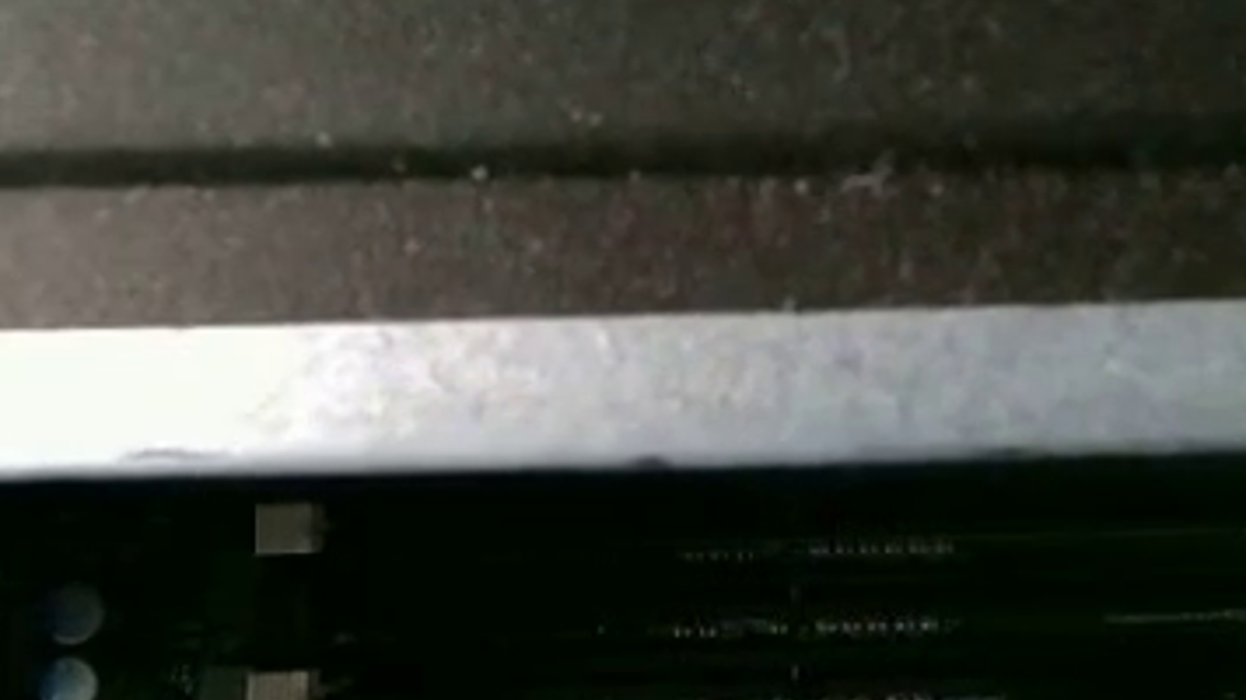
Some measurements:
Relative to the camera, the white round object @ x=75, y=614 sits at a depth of 18.1 centimetres.
